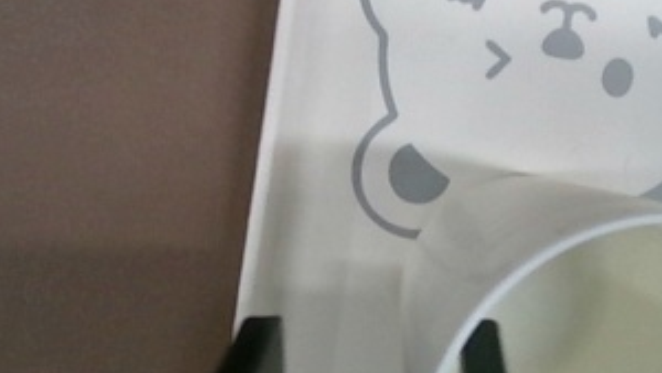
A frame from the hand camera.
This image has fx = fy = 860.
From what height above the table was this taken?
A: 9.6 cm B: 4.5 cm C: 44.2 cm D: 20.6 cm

D

